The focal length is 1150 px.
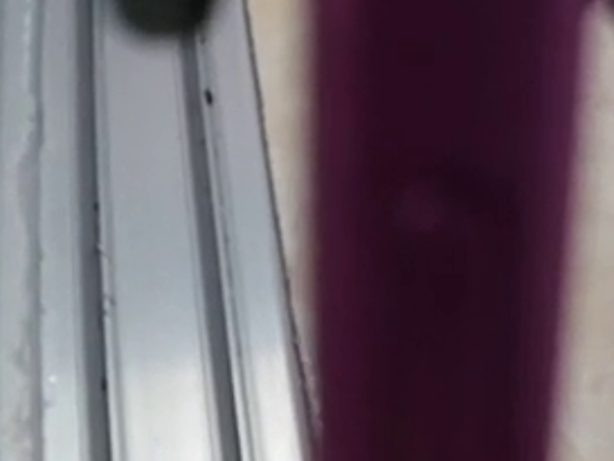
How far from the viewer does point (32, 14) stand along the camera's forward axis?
1.037ft

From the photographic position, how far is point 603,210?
0.24 m

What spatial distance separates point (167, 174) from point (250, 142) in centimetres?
2.1

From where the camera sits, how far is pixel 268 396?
0.776 ft

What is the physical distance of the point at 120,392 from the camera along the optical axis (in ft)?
0.81

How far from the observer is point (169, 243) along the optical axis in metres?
0.27

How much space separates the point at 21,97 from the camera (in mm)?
302

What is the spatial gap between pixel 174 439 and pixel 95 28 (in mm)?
126

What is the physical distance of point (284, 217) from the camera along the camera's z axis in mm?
260

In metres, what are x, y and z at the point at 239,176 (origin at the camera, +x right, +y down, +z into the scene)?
(-0.016, -0.013, 0.269)

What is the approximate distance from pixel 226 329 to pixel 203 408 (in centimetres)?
1.9

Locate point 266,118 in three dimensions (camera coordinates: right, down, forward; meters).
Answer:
(-0.010, -0.027, 0.277)

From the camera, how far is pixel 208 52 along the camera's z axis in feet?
0.96

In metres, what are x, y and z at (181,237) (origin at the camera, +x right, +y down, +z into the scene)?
(-0.029, 0.002, 0.265)

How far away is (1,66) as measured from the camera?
0.31m
